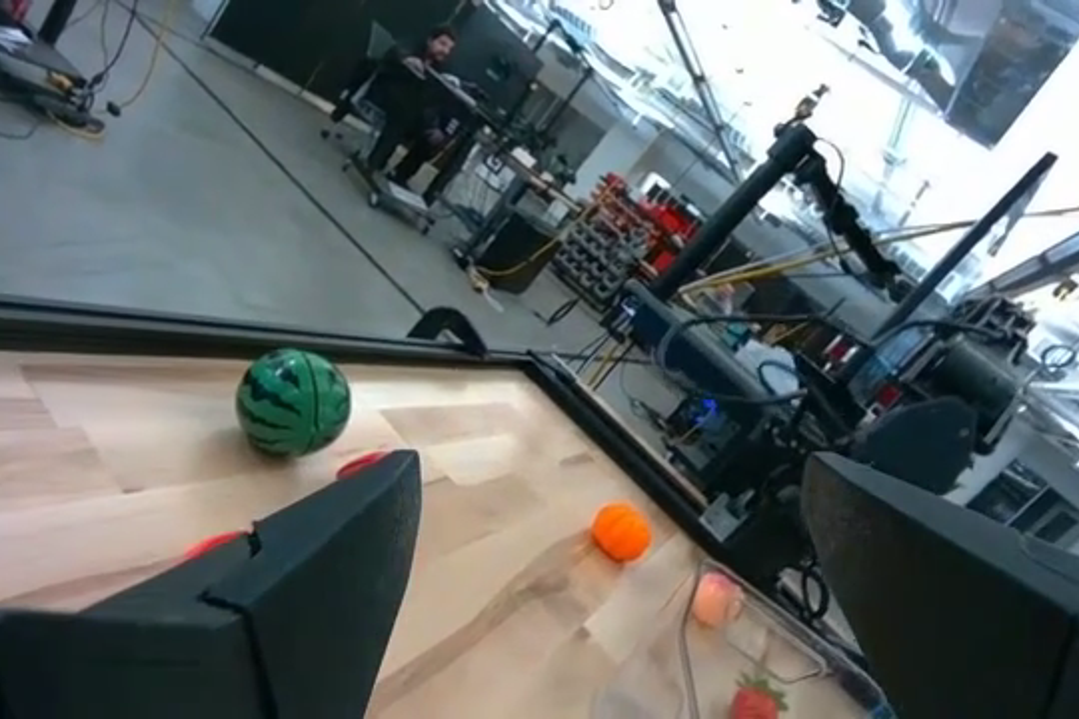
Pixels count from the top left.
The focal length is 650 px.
To grasp the striped melon at (294, 402), what opening width is needed?
Around 0.060 m, I'd say.

Along the viewing direction, how far away is the striped melon at (294, 402)?
Roughly 0.342 m.

